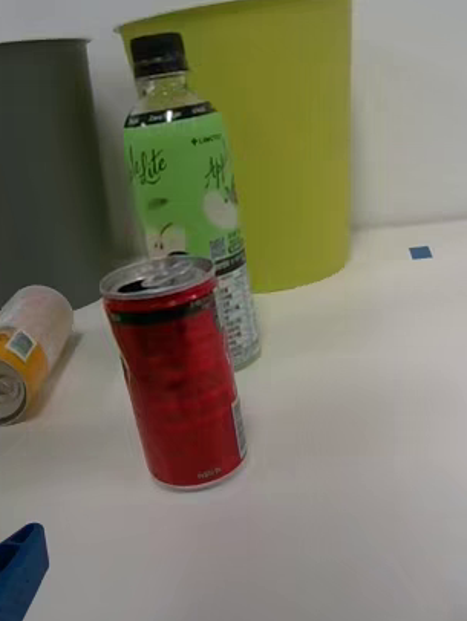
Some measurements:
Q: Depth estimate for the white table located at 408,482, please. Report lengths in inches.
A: It's 10.8 in away.
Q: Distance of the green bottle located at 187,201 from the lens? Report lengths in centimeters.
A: The depth is 35.8 cm.
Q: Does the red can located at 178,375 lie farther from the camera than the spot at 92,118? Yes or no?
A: No
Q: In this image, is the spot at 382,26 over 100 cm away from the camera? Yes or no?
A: No
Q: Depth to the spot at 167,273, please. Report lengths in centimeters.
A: Estimated at 28.0 cm.
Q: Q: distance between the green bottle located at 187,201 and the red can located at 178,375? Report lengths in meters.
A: Straight line: 0.130 m.
